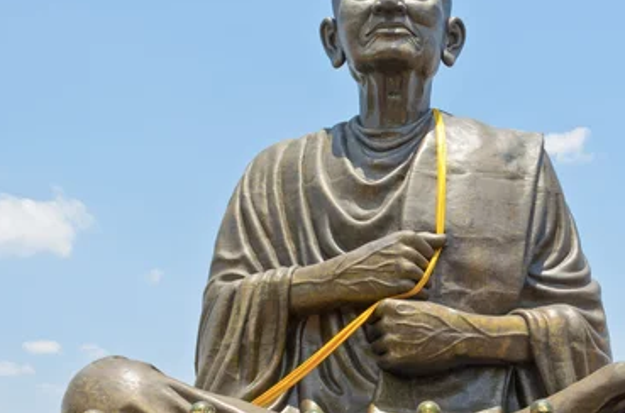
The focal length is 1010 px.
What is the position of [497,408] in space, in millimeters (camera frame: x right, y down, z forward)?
(1703, 1869, 9201)

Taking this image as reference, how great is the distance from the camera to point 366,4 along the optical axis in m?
10.5

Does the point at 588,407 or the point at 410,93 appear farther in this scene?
the point at 410,93

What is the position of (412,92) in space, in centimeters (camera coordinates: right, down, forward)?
(107, -122, 1080)

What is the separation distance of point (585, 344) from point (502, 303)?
0.89m

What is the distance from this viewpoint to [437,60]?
35.8ft

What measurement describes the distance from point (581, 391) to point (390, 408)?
1771 mm

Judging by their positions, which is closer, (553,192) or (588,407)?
(588,407)

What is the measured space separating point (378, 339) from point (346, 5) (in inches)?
141

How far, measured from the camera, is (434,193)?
32.9ft

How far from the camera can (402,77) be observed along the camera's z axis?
35.3 feet

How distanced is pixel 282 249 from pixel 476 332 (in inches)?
90.7

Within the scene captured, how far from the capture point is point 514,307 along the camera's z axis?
9.86m

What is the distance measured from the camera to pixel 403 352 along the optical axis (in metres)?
9.10

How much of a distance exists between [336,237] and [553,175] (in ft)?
8.27

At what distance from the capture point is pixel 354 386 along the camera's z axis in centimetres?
963

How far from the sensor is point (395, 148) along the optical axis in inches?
420

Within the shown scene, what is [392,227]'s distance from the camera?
10.0 metres

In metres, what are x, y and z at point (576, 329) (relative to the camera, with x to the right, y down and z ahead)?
(2.48, 1.15, 9.32)

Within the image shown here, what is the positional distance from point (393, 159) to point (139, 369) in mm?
3430

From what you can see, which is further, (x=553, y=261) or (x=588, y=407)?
(x=553, y=261)
